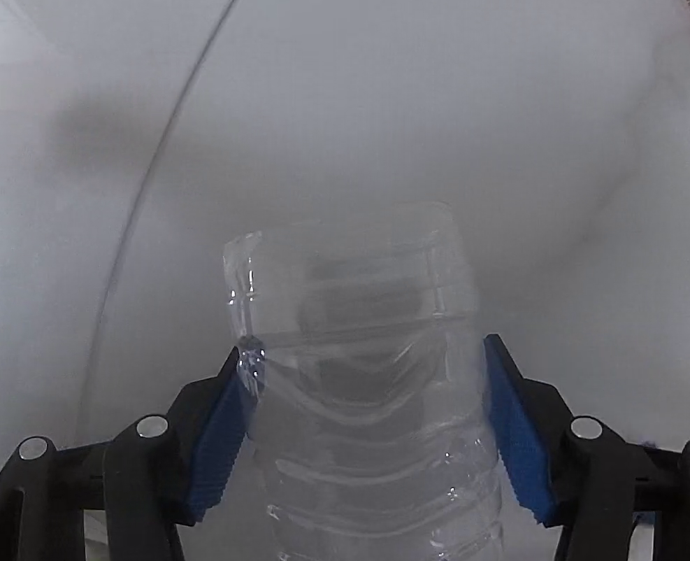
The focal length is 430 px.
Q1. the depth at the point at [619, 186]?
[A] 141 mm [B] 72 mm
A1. [A]

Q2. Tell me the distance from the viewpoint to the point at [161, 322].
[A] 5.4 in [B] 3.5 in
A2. [A]

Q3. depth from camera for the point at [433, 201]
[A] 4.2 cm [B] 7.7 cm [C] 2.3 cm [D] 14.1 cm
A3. [D]

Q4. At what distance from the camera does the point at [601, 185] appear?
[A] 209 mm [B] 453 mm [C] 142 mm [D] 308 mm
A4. [C]

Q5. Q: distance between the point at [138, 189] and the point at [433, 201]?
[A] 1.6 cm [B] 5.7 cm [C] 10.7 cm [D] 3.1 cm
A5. [C]

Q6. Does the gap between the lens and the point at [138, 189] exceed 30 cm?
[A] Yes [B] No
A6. [B]

